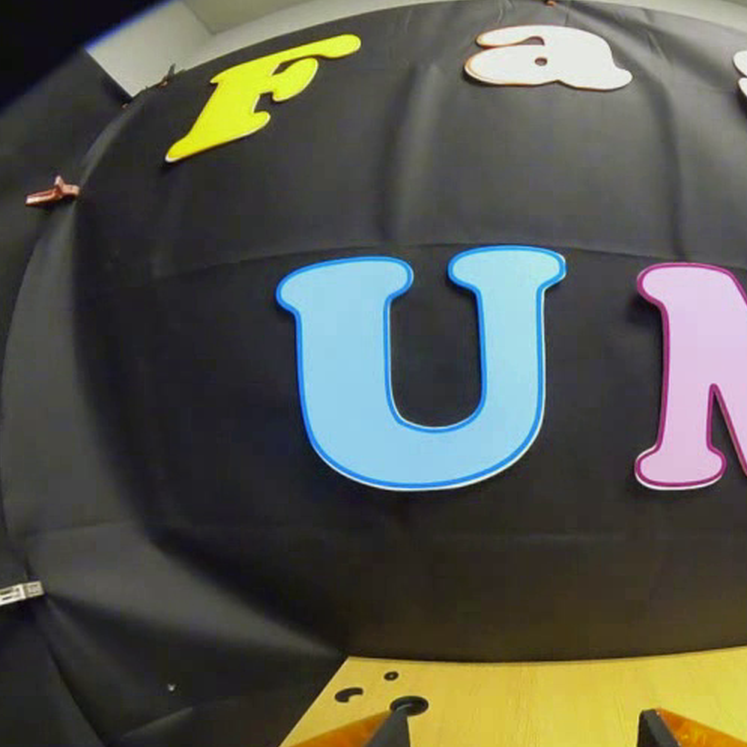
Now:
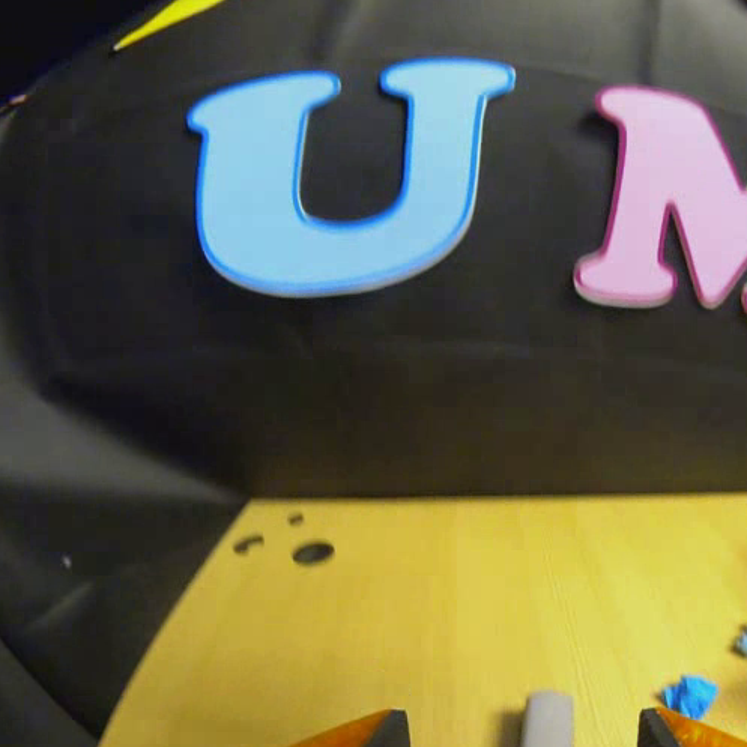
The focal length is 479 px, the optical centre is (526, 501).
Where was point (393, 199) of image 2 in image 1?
[475, 402]
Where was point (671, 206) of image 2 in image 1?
[714, 388]
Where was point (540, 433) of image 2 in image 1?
[613, 602]
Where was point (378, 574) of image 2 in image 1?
[467, 724]
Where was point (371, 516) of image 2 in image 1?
[462, 677]
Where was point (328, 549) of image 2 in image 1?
[422, 702]
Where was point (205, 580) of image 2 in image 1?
[306, 721]
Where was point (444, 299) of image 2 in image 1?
[524, 493]
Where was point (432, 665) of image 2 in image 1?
out of view
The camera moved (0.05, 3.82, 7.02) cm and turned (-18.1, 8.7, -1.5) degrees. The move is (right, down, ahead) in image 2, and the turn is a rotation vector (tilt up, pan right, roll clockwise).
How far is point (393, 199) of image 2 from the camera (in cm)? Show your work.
Match in image 1: (475, 402)
Lens distortion: too large to triangulate
Depth by eye ≈ 29.1 cm
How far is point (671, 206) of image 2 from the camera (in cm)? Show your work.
Match in image 1: (714, 388)
Lens distortion: too large to triangulate
Depth by eye ≈ 33.2 cm
